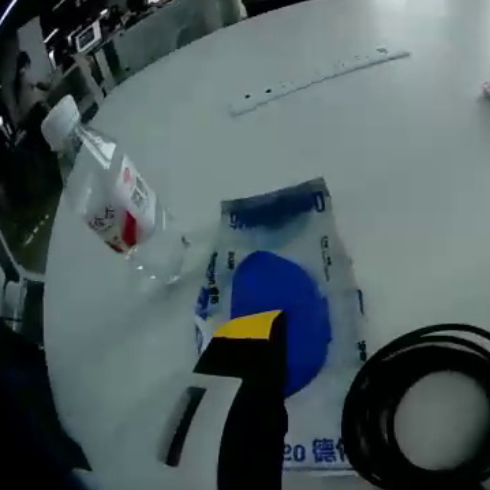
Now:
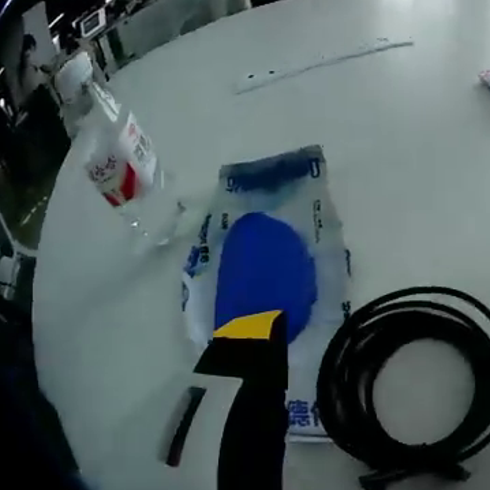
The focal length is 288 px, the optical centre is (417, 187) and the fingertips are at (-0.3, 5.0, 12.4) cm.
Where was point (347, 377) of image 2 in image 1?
[369, 416]
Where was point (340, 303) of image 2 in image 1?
[356, 343]
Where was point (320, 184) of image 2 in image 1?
[326, 219]
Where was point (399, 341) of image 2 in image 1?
[416, 375]
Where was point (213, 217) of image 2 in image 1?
[219, 256]
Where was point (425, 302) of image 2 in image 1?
[441, 336]
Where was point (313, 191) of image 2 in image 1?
[319, 227]
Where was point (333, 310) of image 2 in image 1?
[349, 350]
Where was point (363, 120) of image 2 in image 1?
[365, 144]
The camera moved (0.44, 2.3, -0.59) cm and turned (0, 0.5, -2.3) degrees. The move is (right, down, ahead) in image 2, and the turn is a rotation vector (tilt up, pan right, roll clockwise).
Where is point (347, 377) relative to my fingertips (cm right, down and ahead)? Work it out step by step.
In image 1: (369, 416)
Lens distortion: too large to triangulate
Estimated depth ≈ 13.0 cm
Right of the camera ≈ -3.9 cm
Down from the camera ≈ 10.5 cm
Offset = (right, down, depth) − fingertips = (-3.9, 10.5, 13.0) − (-0.3, 5.0, 12.4) = (-3.6, 5.5, 0.6) cm
Would closing now pinch that exact spot? no
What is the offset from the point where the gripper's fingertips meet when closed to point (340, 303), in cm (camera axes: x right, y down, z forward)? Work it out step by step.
In image 1: (356, 343)
Lens distortion: too large to triangulate
Estimated depth ≈ 16.4 cm
Right of the camera ≈ -4.8 cm
Down from the camera ≈ 7.2 cm
Offset = (right, down, depth) − fingertips = (-4.8, 7.2, 16.4) − (-0.3, 5.0, 12.4) = (-4.5, 2.2, 4.0) cm
Would closing now pinch that exact spot? no
